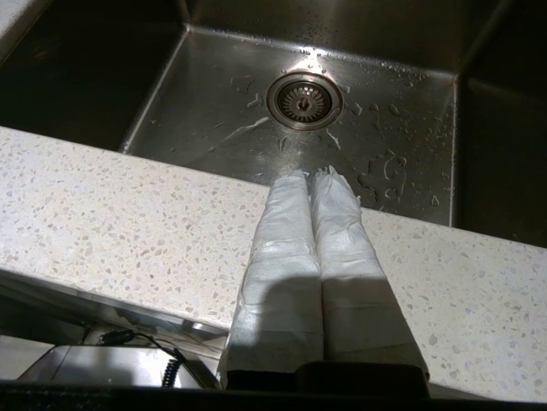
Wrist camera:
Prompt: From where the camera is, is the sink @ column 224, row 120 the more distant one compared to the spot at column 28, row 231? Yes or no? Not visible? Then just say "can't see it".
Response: Yes.

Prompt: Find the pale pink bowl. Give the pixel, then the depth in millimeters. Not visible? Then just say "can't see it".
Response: can't see it

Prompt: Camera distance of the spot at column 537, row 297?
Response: 221 mm from the camera.

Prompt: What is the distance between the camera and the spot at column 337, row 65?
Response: 626 mm.

